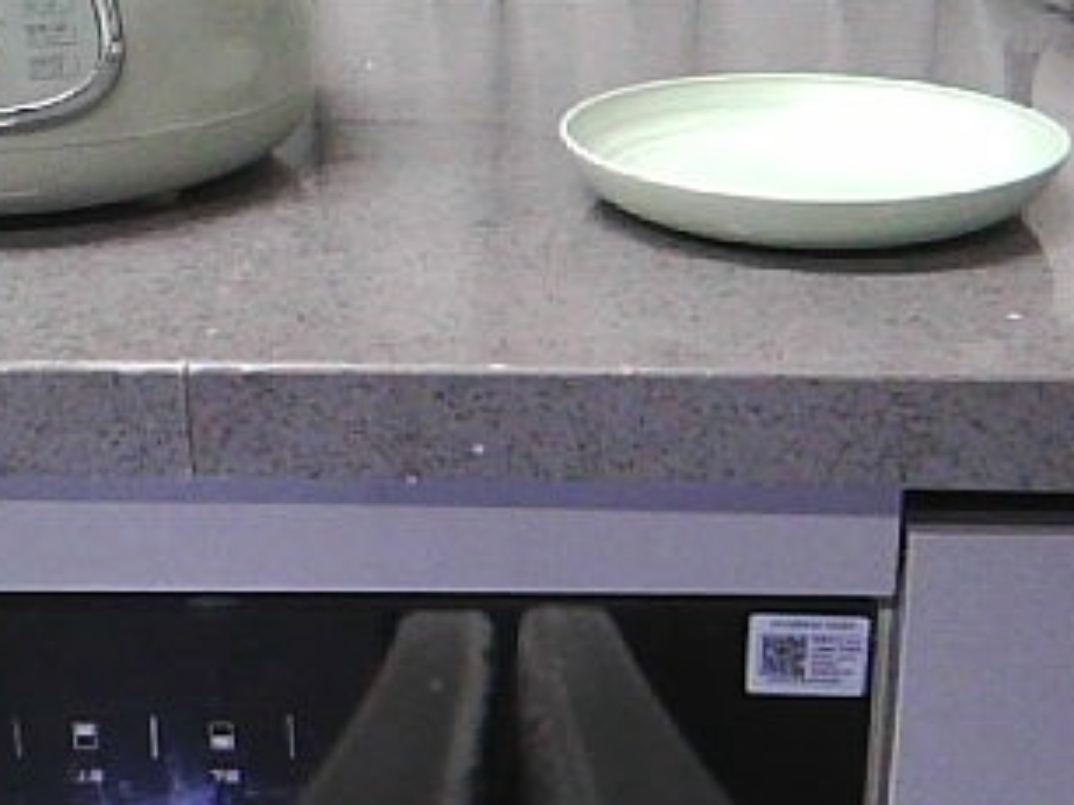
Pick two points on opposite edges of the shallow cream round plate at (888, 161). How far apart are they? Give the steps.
Physical span ≈ 18.4 cm
Endpoints: (578, 161), (1061, 161)
Span in the image = 1061 − 578 = 483 px
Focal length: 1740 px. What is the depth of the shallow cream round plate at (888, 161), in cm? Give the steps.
Distance = focal length × physical span ÷ span in the image = 1740 × 18.4 ÷ 483 = 66.3 cm
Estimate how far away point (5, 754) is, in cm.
60.3
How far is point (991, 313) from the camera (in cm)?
57.5
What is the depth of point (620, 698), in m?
0.103
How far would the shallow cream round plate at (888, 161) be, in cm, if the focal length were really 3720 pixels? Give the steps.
Distance = focal length × physical span ÷ span in the image = 3720 × 18.4 ÷ 483 = 141.7 cm
